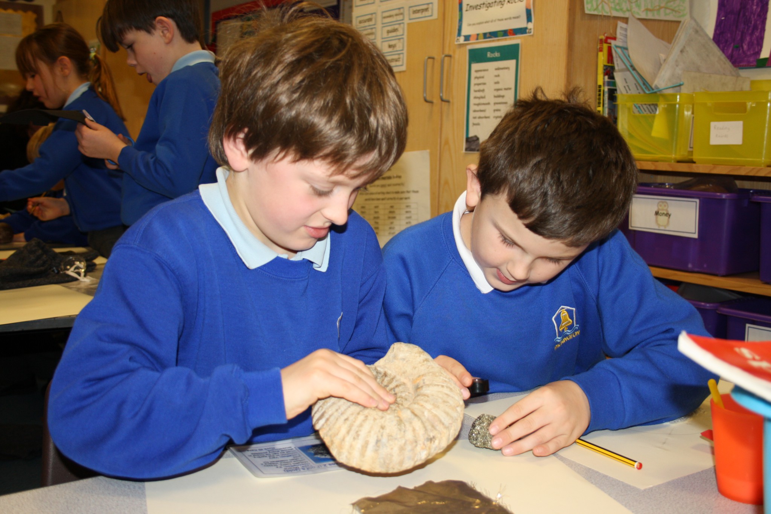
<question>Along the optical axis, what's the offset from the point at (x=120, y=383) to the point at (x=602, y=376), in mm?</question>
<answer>216mm.</answer>
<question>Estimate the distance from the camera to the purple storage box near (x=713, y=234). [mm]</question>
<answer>1769mm.</answer>
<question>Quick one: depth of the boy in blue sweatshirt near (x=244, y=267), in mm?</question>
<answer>1102mm.</answer>
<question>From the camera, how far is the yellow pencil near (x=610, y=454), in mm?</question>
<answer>1042mm.</answer>
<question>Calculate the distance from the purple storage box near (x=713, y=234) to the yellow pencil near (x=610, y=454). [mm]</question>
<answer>891mm.</answer>
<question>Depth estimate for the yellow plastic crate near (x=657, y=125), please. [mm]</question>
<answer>1855mm.</answer>
